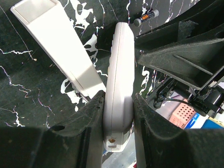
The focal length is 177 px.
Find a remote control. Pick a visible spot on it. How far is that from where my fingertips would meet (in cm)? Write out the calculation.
Where the fingertips would meet: at (118, 93), depth ≈ 14.9 cm
Remote control: at (121, 55), depth ≈ 15.0 cm
Ahead = object depth - fingertip depth = 15.0 - 14.9 = 0.1 cm
Right of the fingertips ≈ 0.2 cm
Down from the fingertips ≈ -3.3 cm
Straight-line distance = √(ahead² + right² + down²) = √(0.1² + 0.2² + (-3.3)²) = 3.3 cm
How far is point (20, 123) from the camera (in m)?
0.174
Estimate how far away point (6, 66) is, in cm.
13.4
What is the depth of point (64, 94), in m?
0.201
